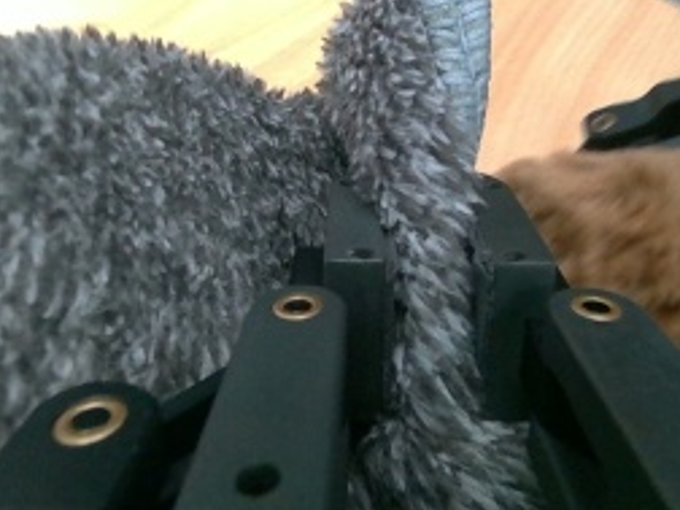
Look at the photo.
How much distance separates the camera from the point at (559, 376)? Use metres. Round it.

Roughly 0.07 m.

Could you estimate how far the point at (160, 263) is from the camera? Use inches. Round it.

Looks like 4 in.

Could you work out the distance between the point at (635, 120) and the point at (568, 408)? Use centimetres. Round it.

Looks like 11 cm.

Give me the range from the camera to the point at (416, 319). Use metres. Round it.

It's 0.09 m away.

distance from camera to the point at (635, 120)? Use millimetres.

That's 151 mm.

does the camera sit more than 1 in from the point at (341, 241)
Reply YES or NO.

YES

